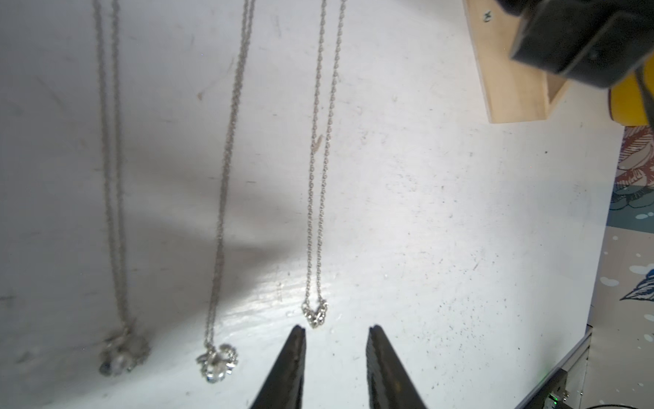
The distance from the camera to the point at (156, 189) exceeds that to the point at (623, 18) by 1.3 in.
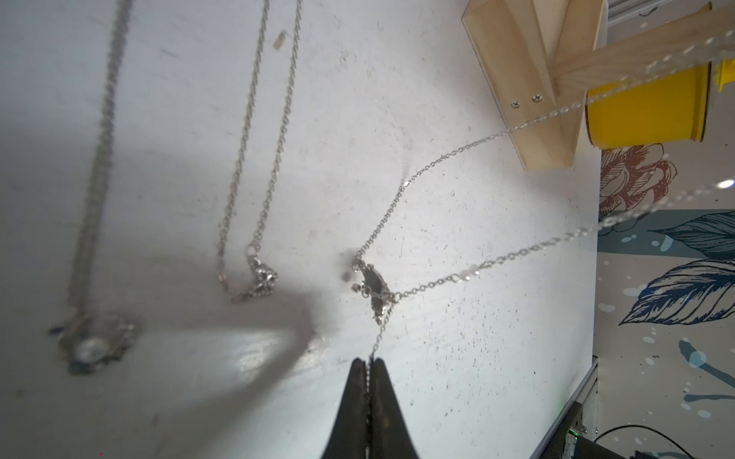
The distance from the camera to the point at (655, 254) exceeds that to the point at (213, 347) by 16.7 in.
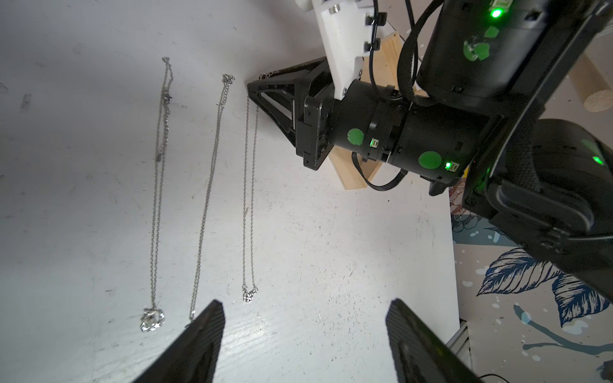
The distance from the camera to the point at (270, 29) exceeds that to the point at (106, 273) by 4.6 in.
